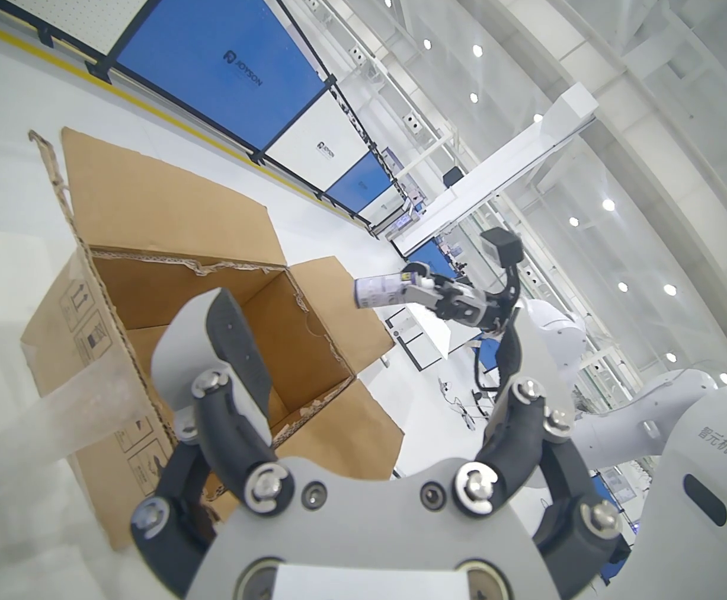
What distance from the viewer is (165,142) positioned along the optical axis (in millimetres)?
1780

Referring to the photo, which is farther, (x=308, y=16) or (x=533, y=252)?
(x=533, y=252)

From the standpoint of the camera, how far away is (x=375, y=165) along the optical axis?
3.93 m

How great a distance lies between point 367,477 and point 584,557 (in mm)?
321

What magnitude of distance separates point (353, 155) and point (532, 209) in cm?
469.0

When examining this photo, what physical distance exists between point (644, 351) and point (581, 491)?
8350mm

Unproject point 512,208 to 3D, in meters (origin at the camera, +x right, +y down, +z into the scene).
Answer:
(3.365, -2.063, 6.216)

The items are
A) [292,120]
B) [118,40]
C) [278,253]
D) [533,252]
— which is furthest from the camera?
[533,252]

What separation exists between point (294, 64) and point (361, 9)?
18.350ft

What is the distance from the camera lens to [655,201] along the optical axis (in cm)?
402.8

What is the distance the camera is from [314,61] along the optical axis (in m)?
2.20

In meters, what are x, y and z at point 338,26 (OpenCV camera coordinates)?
(-0.496, -5.191, 5.073)

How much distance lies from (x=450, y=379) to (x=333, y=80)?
12.207 feet

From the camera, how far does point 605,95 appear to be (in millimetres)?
3691

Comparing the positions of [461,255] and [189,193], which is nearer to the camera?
[189,193]

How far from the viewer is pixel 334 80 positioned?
8.004ft

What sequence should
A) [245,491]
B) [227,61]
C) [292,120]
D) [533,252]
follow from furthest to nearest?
1. [533,252]
2. [292,120]
3. [227,61]
4. [245,491]

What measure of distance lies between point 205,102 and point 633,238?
21.691 feet

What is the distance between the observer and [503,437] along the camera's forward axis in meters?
0.07

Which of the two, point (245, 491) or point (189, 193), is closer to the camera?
point (245, 491)

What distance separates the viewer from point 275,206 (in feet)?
8.87

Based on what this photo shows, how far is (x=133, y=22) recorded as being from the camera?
143.9 centimetres

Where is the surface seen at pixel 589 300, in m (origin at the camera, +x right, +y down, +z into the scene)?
(4.989, 0.011, 5.949)
